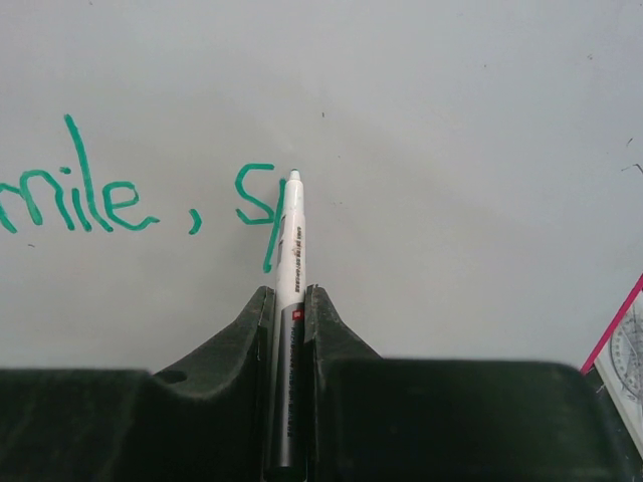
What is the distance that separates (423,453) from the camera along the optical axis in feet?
0.096

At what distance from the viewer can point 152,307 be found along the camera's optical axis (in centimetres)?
23.5

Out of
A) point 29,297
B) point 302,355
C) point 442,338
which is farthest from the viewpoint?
point 442,338

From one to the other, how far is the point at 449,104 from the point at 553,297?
15.1cm

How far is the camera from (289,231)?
15.8cm

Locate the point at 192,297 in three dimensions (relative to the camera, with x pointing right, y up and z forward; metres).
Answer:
(-0.070, -0.031, 0.234)

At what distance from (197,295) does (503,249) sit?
17.0 cm

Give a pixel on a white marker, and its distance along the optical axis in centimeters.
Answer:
(291,252), 15.0 centimeters

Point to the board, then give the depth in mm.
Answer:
(490, 121), 199 mm

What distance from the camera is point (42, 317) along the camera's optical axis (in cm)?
22.9

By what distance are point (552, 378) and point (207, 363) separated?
6.3 centimetres

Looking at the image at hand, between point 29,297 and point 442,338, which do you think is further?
point 442,338

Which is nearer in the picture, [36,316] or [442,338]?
[36,316]

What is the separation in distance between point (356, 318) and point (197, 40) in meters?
0.169

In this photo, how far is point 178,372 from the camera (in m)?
0.076

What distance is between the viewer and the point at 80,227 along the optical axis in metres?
0.202

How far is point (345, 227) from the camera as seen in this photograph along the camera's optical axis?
0.221 m

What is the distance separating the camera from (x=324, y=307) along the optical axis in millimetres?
119

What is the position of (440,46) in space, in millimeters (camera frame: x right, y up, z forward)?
(48, 79, 177)
